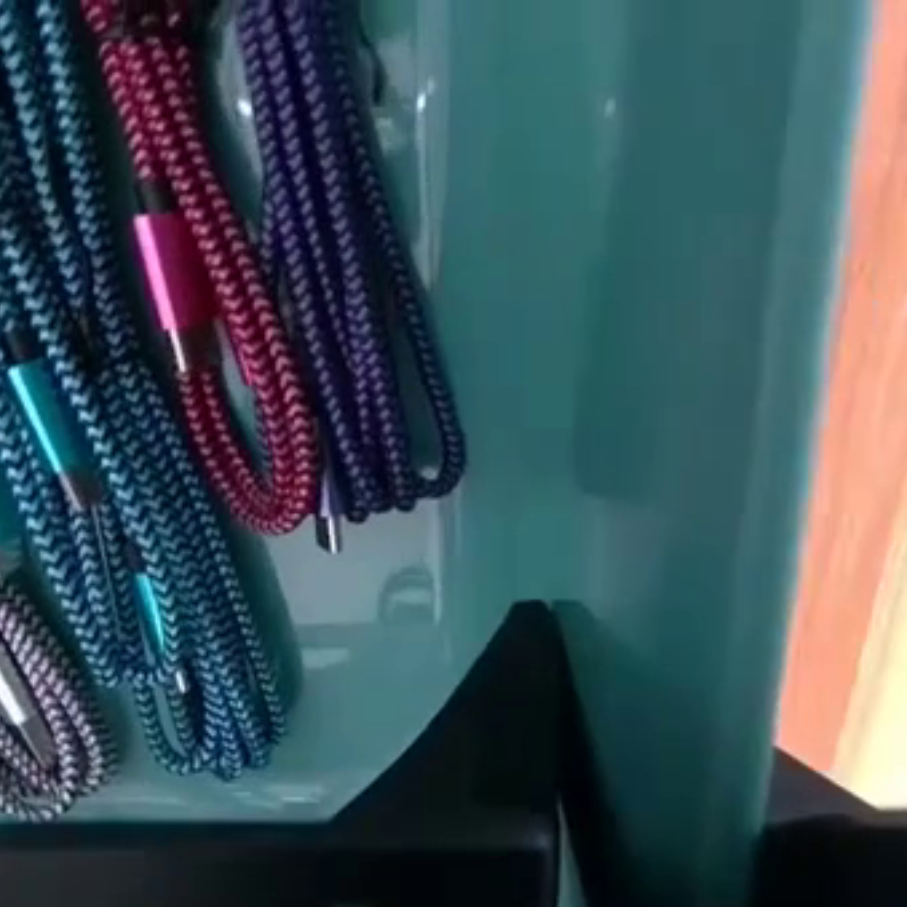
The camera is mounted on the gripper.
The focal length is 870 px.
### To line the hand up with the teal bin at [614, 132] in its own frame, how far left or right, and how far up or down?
right by 0.9 centimeters, then up by 6.0 centimeters

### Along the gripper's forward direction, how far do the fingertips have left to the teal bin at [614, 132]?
roughly 4.1 centimeters

